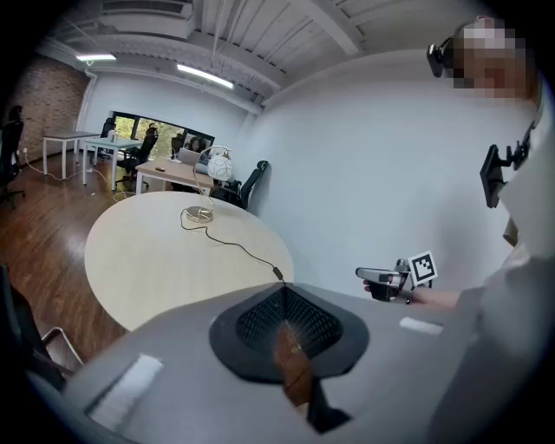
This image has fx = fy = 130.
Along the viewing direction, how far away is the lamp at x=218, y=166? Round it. ~55 cm.
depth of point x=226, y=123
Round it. ~312 cm.
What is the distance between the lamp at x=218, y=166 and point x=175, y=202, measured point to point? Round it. ~40 cm.
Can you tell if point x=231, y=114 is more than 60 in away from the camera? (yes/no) Yes.
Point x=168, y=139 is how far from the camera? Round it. ~271 cm.
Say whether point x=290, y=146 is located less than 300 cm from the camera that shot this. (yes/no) Yes.
